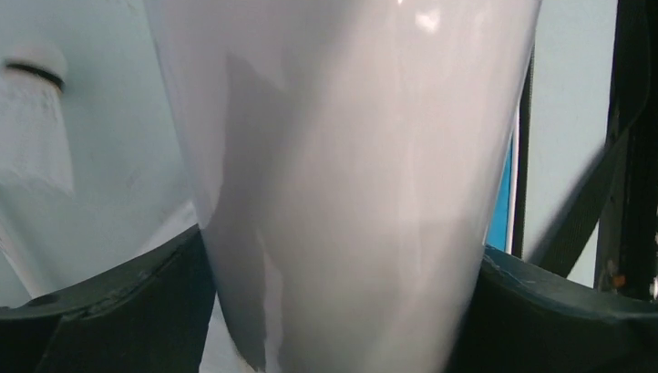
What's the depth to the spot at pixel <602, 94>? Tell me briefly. The distance from the camera to the spot at pixel <602, 94> is 23.1cm.
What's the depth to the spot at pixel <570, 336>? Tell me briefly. The distance from the camera to the spot at pixel <570, 336> is 6.1cm.
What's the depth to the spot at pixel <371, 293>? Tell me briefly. The distance from the camera to the spot at pixel <371, 293> is 8.1cm.
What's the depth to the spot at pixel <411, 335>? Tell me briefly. The distance from the camera to the spot at pixel <411, 335> is 8.9cm.
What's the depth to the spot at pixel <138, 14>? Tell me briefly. The distance from the camera to the spot at pixel <138, 14> is 22.2cm.
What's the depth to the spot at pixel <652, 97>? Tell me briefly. The distance from the camera to the spot at pixel <652, 97> is 23.3cm.
